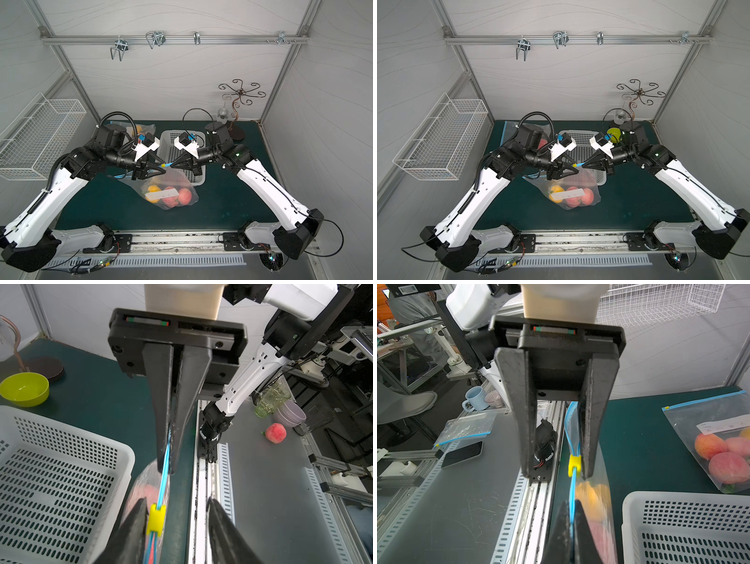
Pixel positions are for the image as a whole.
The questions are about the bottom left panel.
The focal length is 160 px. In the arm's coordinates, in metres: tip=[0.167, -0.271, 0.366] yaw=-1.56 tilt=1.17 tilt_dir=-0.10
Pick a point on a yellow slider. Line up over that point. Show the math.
Yellow slider: at (157, 517)
Going straight down, the gripper lands at: (142, 543)
Error right in the picture ≈ -0.014 m (as if seen from straight overhead; perspective puts the point's pixel right of the landing spot)
Error up in the picture ≈ -0.006 m (as if seen from straight overhead; perspective puts the point's pixel above the landing spot)
Picture right, in the arm's axes = (cos(yaw), sin(yaw)) = (cos(-1.56), sin(-1.56)) = (0.011, -1.000)
Picture up, in the arm's axes = (-sin(yaw), cos(yaw)) = (1.000, 0.011)
Move = error right · picture right + error up · picture up = -0.014 · (0.011, -1.000) + (-0.006) · (1.000, 0.011) = (-0.006, 0.014) m
New position = tip + move = (0.167, -0.271) + (-0.006, 0.014) = (0.161, -0.257) m
Length of the move = √((-0.006)² + 0.014²) = 0.015 m
Lined up before the move (within 0.02 m)? 0.015 < 0.02, so yes
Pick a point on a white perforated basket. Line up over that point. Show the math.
White perforated basket: at (117, 451)
Going straight down, the gripper lands at: (142, 543)
Error right in the picture ≈ -0.089 m
Error up in the picture ≈ 0.166 m
Picture right, in the arm's axes = (cos(yaw), sin(yaw)) = (cos(-1.56), sin(-1.56)) = (0.011, -1.000)
Picture up, in the arm's axes = (-sin(yaw), cos(yaw)) = (1.000, 0.011)
Move = error right · picture right + error up · picture up = -0.089 · (0.011, -1.000) + 0.166 · (1.000, 0.011) = (0.165, 0.091) m
New position = tip + move = (0.167, -0.271) + (0.165, 0.091) = (0.332, -0.180) m
Length of the move = √(0.165² + 0.091²) = 0.188 m
Lined up before the move (within 0.02 m)? 0.188 ≥ 0.02, so no
